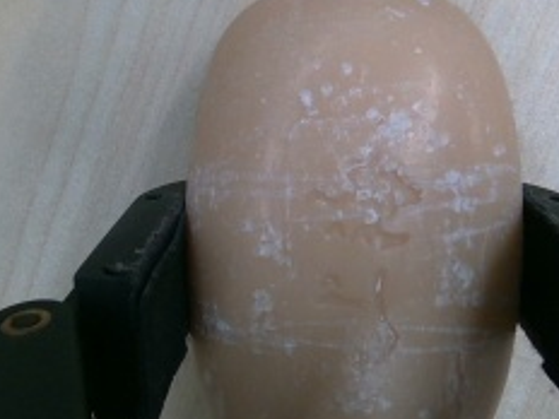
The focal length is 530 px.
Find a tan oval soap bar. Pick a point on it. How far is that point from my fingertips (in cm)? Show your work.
Where the fingertips would meet: pixel (348, 220), depth: about 11.4 cm
Tan oval soap bar: pixel (355, 179), depth: about 7.3 cm
Ahead = object depth - fingertip depth = 7.3 - 11.4 = -4.1 cm
Right of the fingertips: about -0.2 cm
Down from the fingertips: about -0.8 cm
Distance = sqrt(ahead^2 + right^2 + down^2) = sqrt((-4.1)^2 + (-0.2)^2 + (-0.8)^2) = 4.2 cm
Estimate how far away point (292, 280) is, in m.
0.074
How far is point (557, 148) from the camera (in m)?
0.116
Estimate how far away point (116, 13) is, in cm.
11.5
